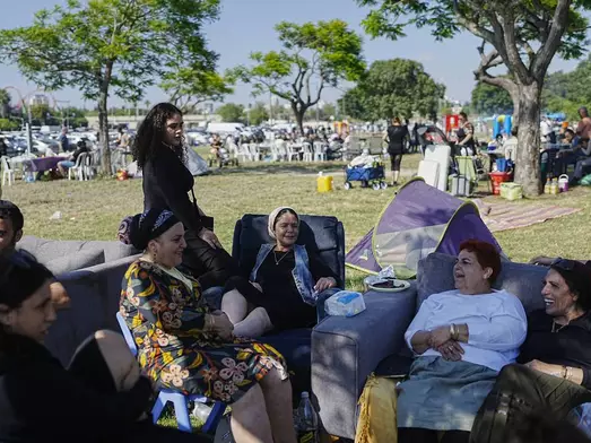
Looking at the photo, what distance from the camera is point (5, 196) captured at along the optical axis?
15.6 m

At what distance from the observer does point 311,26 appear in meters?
35.6

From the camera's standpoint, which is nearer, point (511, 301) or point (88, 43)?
point (511, 301)

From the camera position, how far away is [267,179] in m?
18.3

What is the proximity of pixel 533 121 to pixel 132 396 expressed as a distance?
12072 mm

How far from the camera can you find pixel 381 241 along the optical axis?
6.76m

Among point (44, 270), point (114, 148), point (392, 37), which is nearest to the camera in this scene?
point (44, 270)

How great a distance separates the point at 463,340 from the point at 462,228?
2.69m

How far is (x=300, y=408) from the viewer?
11.7 ft

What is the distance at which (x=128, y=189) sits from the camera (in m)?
16.4

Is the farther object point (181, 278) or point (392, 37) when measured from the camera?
point (392, 37)

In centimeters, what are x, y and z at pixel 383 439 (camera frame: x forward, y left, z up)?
(309, -41, -101)

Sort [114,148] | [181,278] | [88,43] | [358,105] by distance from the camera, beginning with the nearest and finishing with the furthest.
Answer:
[181,278] → [88,43] → [114,148] → [358,105]

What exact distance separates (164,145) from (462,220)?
114 inches

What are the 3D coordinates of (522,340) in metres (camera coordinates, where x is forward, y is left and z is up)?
(3.46, -1.17, -0.62)

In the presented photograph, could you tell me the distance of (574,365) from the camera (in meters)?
3.24

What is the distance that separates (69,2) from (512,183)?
13836mm

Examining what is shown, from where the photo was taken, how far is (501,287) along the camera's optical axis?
3.77m

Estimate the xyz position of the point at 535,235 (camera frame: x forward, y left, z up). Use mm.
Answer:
(9065, -3236, -191)

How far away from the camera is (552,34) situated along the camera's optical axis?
12.0 meters

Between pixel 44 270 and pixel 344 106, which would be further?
pixel 344 106

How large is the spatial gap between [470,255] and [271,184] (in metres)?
13.1

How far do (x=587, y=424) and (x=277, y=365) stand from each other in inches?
55.7
